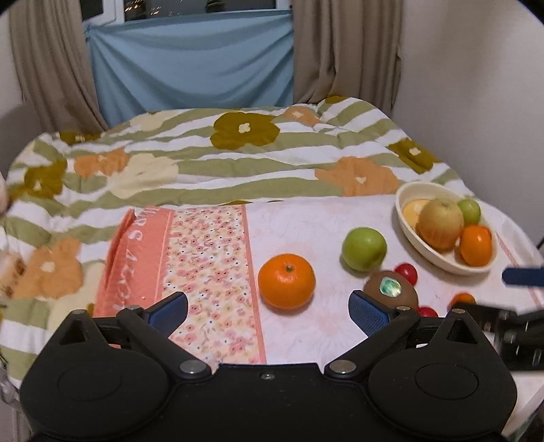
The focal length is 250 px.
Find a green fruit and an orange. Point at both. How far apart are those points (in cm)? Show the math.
Green fruit: at (365, 246), depth ≈ 26.6 cm
Orange: at (286, 279), depth ≈ 24.0 cm
Offset in the image plane ≈ 9.6 cm
Depth offset = 26.6 - 24.0 = 2.6 cm
Total distance = √(offset in the image plane² + depth offset²) = √(9.6² + 2.6²) = 9.9 cm
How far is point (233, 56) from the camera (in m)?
1.147
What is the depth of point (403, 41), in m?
0.972
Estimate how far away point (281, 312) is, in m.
0.257
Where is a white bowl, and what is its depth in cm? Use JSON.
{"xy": [408, 192], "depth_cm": 37.5}
